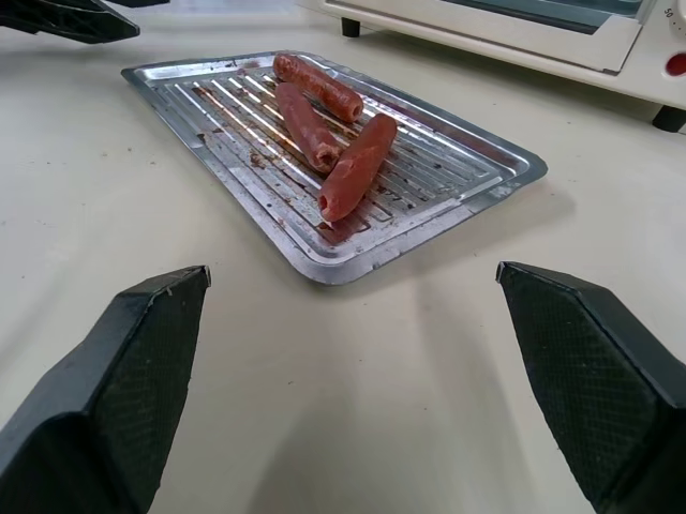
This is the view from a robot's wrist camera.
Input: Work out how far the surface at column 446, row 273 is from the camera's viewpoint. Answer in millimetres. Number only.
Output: 155
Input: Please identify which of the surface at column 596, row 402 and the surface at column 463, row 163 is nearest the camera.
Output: surface at column 596, row 402
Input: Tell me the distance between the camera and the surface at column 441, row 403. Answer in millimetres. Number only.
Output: 117
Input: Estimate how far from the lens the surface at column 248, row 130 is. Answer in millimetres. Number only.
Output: 230
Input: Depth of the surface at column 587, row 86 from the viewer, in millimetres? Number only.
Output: 336
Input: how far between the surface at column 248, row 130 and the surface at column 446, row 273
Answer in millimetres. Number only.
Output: 138
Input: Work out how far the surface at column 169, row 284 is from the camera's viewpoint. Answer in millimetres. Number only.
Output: 79
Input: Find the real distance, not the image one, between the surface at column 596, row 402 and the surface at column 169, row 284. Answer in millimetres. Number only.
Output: 75
